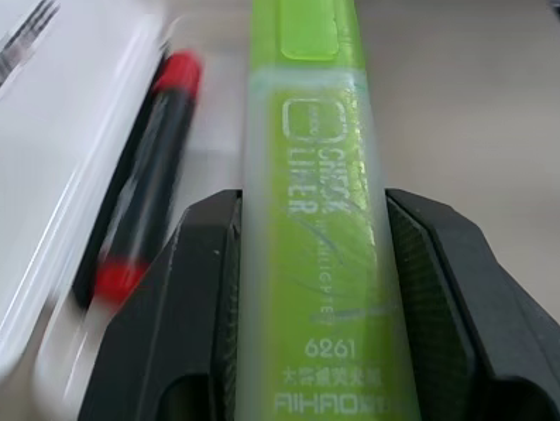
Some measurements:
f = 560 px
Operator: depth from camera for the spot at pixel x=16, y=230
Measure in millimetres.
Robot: 135 mm
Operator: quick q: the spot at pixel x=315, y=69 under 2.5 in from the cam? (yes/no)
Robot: no
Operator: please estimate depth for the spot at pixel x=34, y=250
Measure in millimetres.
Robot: 138 mm
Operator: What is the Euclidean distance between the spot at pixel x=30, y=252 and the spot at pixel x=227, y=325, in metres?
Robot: 0.091 m
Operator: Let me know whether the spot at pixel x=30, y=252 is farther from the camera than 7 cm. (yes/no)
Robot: yes
